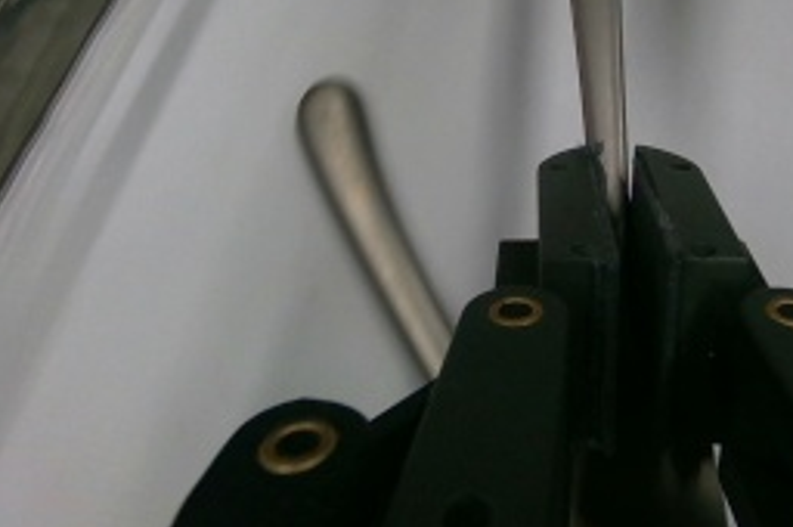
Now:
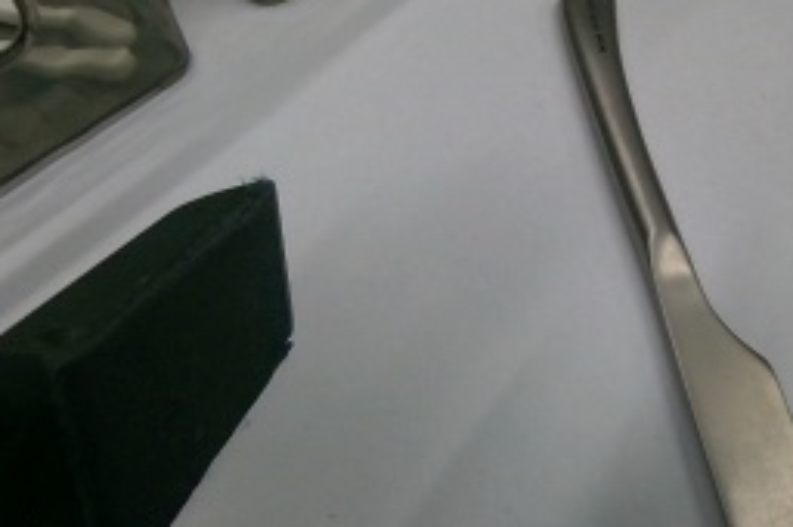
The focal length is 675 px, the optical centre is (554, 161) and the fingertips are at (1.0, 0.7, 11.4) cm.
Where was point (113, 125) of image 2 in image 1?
out of view
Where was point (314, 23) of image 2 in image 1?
[8, 288]
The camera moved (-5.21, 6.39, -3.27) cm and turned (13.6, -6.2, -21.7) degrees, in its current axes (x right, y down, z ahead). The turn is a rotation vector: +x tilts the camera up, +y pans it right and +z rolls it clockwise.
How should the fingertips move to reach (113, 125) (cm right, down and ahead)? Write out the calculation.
Same point in image 1: out of view, so can't triangulate
Depth ~ 18.2 cm
Right of the camera = (x - centre x) * depth / focal length = (113 - 554) * 18.2 / 675 = -11.9 cm
Down from the camera = (y - centre y) * depth / focal length = (125 - 161) * 18.2 / 675 = -1.0 cm
From the fingertips = (right, down, depth) - fingertips = (-11.9, -1.0, 18.2) - (1.0, 0.7, 11.4) = (-12.9, -1.7, 6.8) cm
Between the fingers? no
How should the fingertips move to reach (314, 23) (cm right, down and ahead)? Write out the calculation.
Same point in image 1: (8, 288)
Lens distortion: small
With the camera's turn undone = (8, 288) rotated by (-13.6, 6.2, 21.7) degrees = (65, 247)
Disparity in x = 65 - 314 = -249 px
Pixels from centre = 65 - 554 = -489 px
Depth = (focal length * move right - pixels from centre * move ahead) / disparity = (675 * (-5.21) - (-489) * (-3.27)) / (-249) = (-3516.75 - 1599.03) / (-249) = -5115.78 / (-249) = 20.5 cm
Right of the camera = (x - centre x) * depth / focal length = (314 - 554) * 20.5 / 675 = -7.3 cm
Down from the camera = (y - centre y) * depth / focal length = (23 - 161) * 20.5 / 675 = -4.2 cm
From the fingertips = (right, down, depth) - fingertips = (-7.3, -4.2, 20.5) - (1.0, 0.7, 11.4) = (-8.3, -4.9, 9.1) cm
Between the fingers? no
